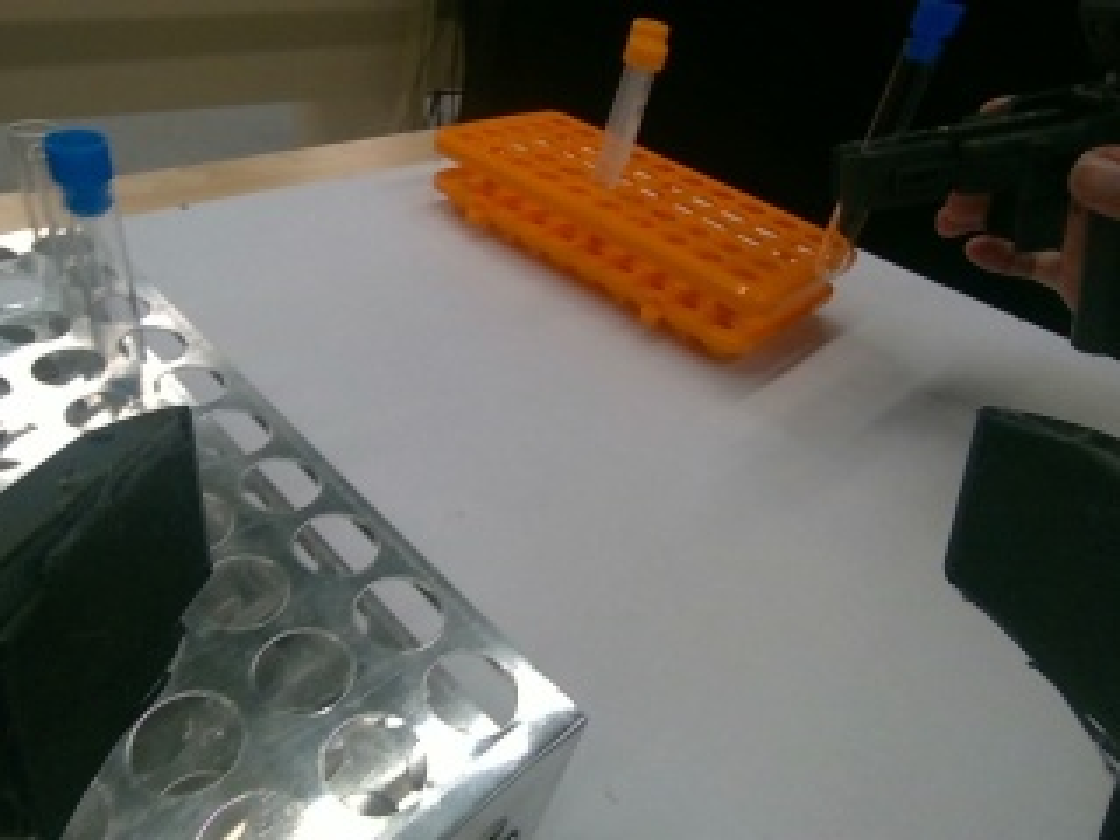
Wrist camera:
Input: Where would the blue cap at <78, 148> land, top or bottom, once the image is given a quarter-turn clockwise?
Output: top
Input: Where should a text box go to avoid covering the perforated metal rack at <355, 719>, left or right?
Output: right
